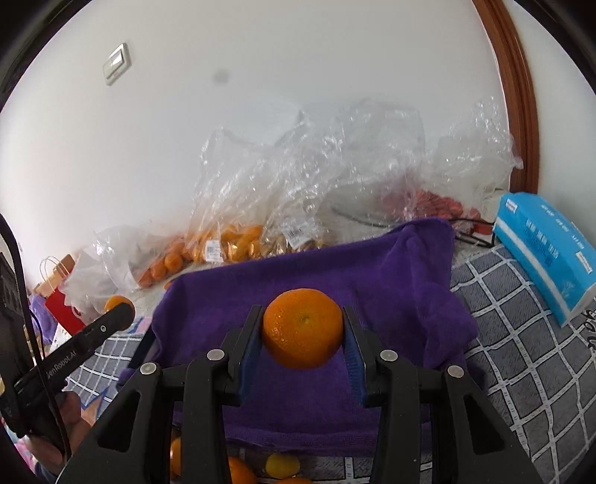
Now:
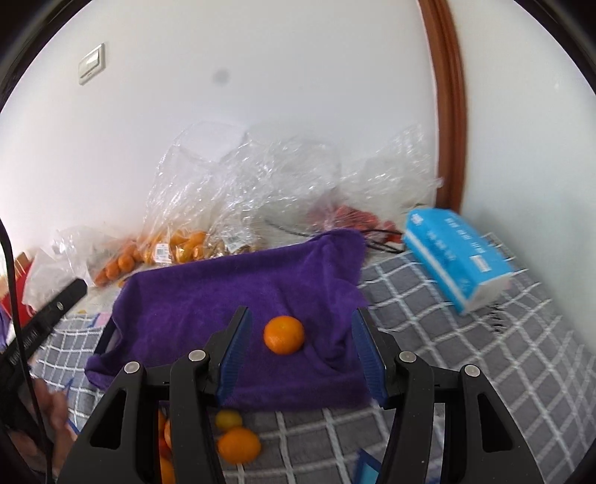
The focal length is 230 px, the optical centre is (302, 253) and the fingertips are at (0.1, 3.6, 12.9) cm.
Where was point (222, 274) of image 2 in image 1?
[283, 275]
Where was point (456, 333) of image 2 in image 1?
[557, 350]
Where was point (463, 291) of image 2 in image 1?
[566, 297]
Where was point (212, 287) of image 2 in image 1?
[272, 291]
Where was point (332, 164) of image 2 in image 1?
[412, 137]
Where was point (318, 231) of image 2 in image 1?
[397, 221]
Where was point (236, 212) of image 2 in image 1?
[298, 201]
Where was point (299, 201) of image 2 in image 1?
[374, 184]
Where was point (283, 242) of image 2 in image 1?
[356, 235]
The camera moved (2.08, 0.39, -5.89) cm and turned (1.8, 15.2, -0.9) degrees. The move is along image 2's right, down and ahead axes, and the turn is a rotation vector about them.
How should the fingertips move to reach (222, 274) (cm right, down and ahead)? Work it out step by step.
Match in image 1: (283, 275)
Lens distortion: small
With the camera's turn undone = (283, 275) rotated by (-1.8, -15.2, 0.9) degrees = (218, 283)
Shift in y = 283 − 274 = 9 px, too small to triangulate
Depth by eye ≈ 32.3 cm
Right of the camera ≈ -11.8 cm
Down from the camera ≈ 3.0 cm
Offset = (right, down, depth) − fingertips = (-11.8, 3.0, 32.3) − (0.1, 3.6, 12.9) = (-11.9, -0.6, 19.4) cm
Between the fingers? no
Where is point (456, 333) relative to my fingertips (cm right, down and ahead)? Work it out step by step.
Match in image 1: (557, 350)
Lens distortion: too large to triangulate
Depth by eye ≈ 19.4 cm
Right of the camera ≈ 16.4 cm
Down from the camera ≈ 8.5 cm
Offset = (right, down, depth) − fingertips = (16.4, 8.5, 19.4) − (0.1, 3.6, 12.9) = (16.3, 4.9, 6.5) cm
Between the fingers? no
